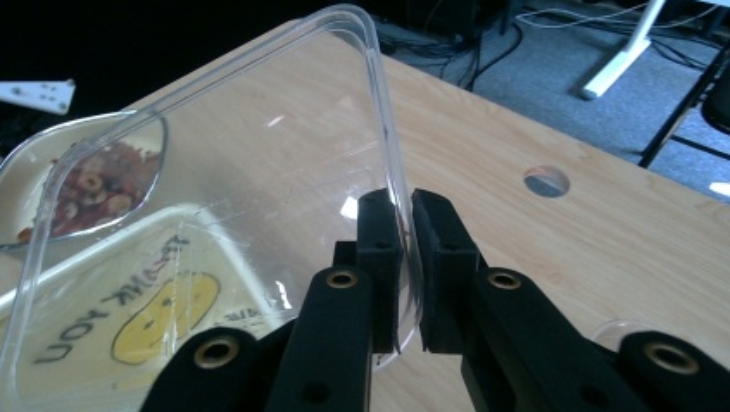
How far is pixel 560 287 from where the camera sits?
0.349 m

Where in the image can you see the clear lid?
[213,187]

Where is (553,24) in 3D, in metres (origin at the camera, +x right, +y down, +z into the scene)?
(0.905, -0.873, 1.793)

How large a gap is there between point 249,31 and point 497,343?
1.686 m

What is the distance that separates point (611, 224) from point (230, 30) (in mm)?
1489

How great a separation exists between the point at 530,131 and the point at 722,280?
0.793 ft

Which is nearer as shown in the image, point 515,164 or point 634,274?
point 634,274

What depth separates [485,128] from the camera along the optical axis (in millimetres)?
491

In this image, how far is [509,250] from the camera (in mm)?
377

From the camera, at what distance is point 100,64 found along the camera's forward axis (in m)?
1.185

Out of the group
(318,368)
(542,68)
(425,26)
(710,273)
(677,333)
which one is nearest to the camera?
(318,368)

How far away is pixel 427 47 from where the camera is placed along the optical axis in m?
1.699

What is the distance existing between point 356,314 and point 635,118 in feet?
5.447

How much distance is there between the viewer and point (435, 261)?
7.8 centimetres

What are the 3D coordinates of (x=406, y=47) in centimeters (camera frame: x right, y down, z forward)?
(18.9, -72.4, 170.4)

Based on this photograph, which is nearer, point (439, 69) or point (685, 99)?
point (685, 99)

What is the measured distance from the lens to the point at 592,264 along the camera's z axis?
361 mm

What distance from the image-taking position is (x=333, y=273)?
75mm
